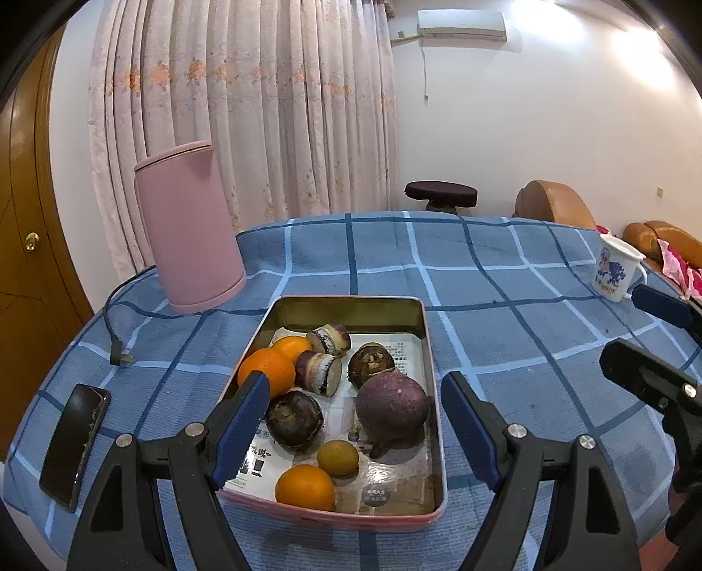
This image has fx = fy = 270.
**Kindly provide the distance between the pink tin at column 399, row 482 and the surface at column 281, row 151. Measure in inches. Tell me briefly.**
Best guess: 56.5 in.

**what is distance of the pink tin at column 399, row 482 to the camera
Measure in inches. Tell me briefly.**
Around 6.0 in.

**How far is the surface at column 485, row 186 from where the picture was taken, in inches? Tell me briefly.**
86.6 in from the camera.

**From the camera, how far is the surface at column 560, row 207, in inches? Answer in a sentence.**
It's roughly 41.6 in from the lens.

